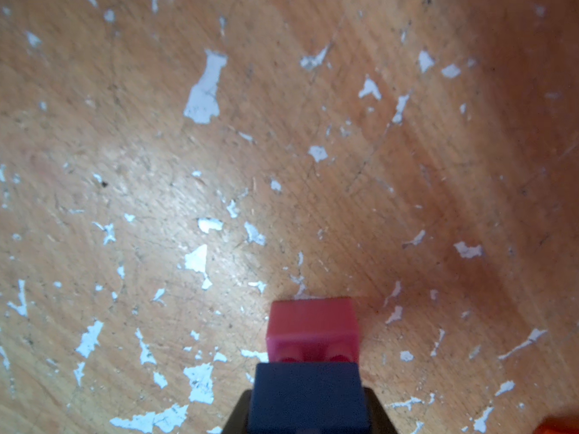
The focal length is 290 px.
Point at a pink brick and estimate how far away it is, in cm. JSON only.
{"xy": [313, 326], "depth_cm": 10.1}
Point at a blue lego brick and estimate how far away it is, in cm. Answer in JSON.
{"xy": [309, 402], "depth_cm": 7.9}
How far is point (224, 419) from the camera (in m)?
0.139
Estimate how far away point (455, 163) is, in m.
0.096
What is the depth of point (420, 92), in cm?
8.8
